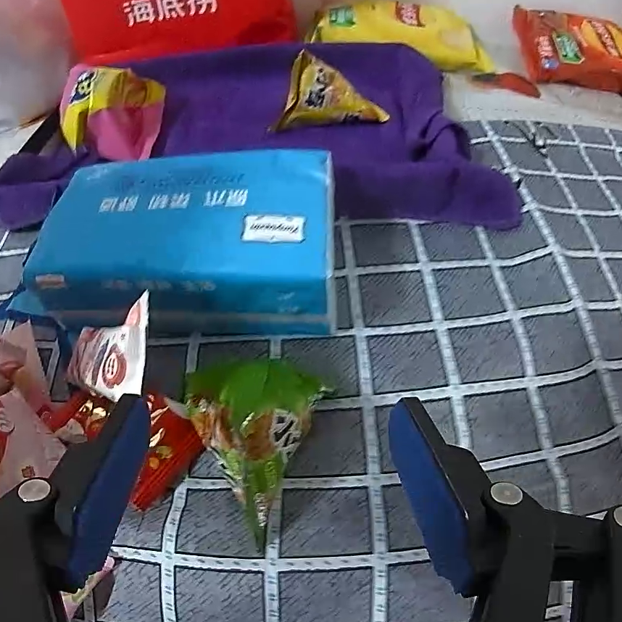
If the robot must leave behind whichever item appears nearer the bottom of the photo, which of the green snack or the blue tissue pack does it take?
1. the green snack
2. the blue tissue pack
2
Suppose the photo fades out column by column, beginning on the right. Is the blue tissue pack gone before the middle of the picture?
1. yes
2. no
2
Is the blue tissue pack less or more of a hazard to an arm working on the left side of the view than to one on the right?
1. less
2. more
2
